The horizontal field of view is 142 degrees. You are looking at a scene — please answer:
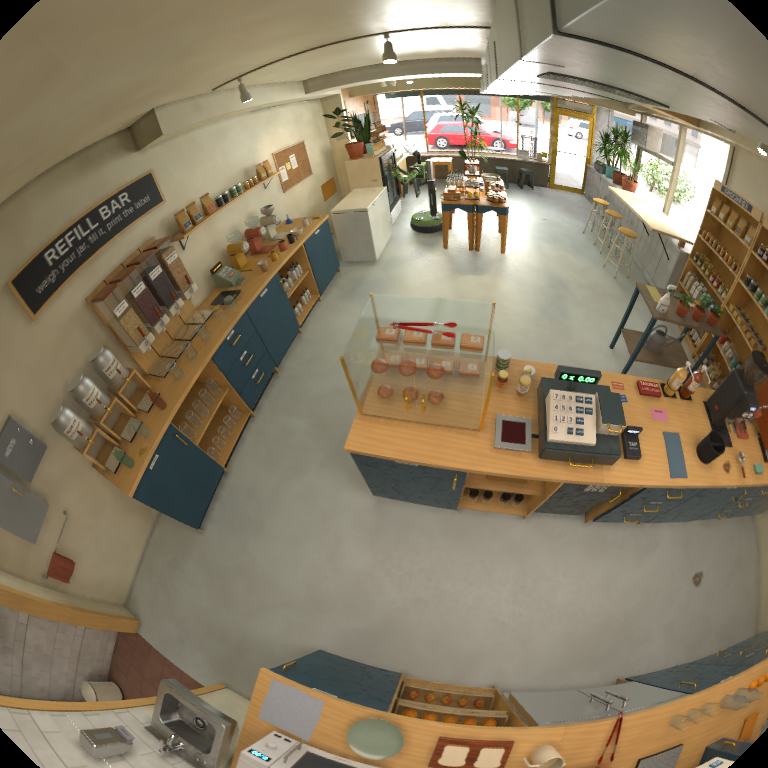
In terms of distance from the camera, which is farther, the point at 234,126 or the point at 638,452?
the point at 234,126

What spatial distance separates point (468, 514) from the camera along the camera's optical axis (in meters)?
2.01

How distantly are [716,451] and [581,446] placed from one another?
3.297ft

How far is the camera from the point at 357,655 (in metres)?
1.48

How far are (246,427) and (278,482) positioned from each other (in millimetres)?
706

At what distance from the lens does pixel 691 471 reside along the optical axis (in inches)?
40.42

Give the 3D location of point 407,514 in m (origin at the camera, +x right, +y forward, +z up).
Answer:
(0.167, 2.075, -0.928)

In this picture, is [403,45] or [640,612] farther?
[403,45]

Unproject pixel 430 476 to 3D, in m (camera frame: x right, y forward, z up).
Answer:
(0.239, 1.539, -0.476)

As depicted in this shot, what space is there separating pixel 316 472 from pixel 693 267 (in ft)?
16.55

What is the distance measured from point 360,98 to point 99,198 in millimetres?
6267

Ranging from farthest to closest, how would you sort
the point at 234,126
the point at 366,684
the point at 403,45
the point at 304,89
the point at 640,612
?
1. the point at 304,89
2. the point at 234,126
3. the point at 403,45
4. the point at 640,612
5. the point at 366,684

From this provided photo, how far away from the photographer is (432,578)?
1765 millimetres

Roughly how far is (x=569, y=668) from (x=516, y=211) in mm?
6641

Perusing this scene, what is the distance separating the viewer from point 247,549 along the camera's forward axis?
201.1 cm

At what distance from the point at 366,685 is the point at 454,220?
6008 mm

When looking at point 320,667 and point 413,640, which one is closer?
point 320,667

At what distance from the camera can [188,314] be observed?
2.42 metres

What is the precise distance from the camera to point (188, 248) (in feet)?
7.57

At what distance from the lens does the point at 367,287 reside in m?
3.84

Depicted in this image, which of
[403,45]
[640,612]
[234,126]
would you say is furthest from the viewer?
[234,126]

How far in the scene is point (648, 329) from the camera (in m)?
1.92

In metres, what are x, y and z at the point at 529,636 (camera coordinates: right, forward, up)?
(0.942, 1.385, -1.634)
